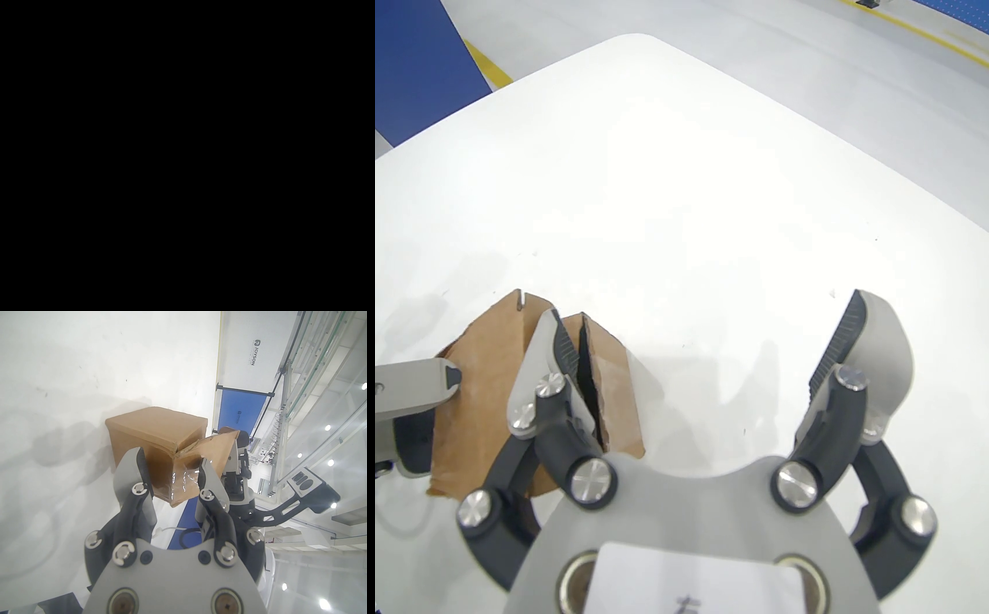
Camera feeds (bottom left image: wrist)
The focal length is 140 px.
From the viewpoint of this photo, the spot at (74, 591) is 155mm away.
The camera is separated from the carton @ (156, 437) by 113mm.
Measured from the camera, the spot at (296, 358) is 3688mm away.
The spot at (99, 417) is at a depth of 125mm.
